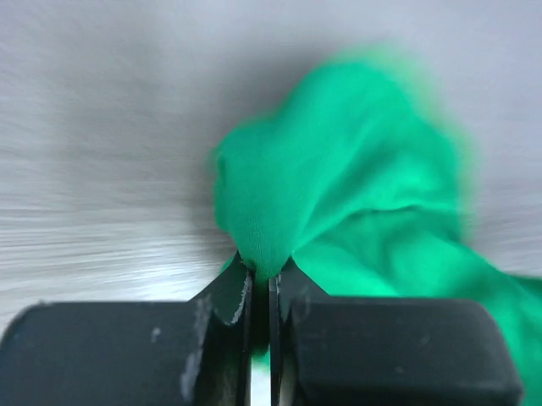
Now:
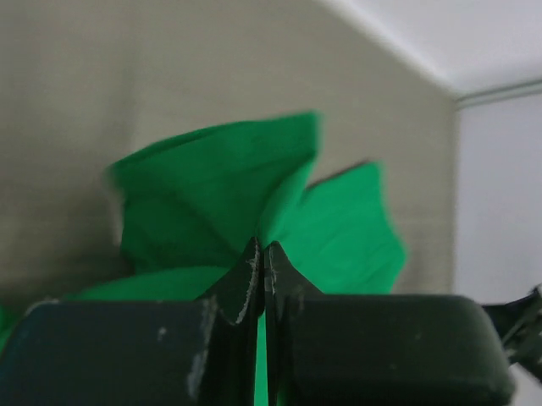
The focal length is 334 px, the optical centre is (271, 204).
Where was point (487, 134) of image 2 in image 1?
out of view
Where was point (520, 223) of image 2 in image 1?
out of view
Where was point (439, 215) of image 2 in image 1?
out of view
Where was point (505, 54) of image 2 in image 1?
out of view
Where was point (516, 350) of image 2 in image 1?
out of view
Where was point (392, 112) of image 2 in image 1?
[497, 45]
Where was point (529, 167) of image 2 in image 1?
out of view
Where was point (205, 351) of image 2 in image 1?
on the gripper
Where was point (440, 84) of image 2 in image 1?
out of view
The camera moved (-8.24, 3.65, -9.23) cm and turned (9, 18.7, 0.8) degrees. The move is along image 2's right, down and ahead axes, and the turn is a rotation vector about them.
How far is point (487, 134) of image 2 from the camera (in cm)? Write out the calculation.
In image 1: out of view, so can't triangulate
Depth ≈ 72.2 cm
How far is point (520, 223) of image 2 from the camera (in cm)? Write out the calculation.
In image 1: out of view, so can't triangulate
Depth ≈ 66.9 cm
